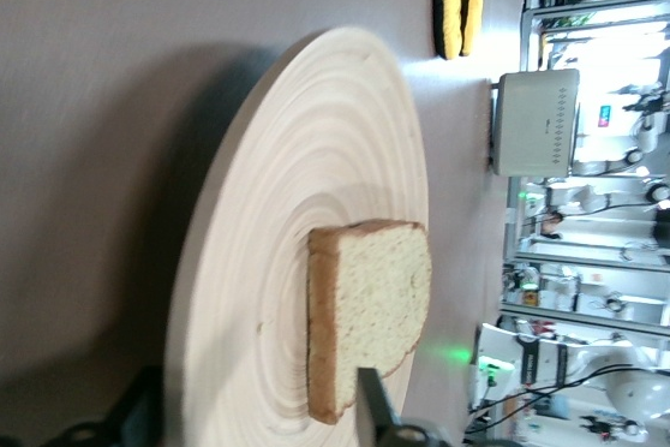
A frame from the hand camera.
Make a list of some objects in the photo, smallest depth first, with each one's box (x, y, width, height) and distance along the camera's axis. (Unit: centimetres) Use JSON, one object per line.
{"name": "bread slice", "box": [309, 220, 122, 204], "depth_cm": 29.8}
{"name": "white router box", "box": [492, 70, 88, 107], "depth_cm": 105.6}

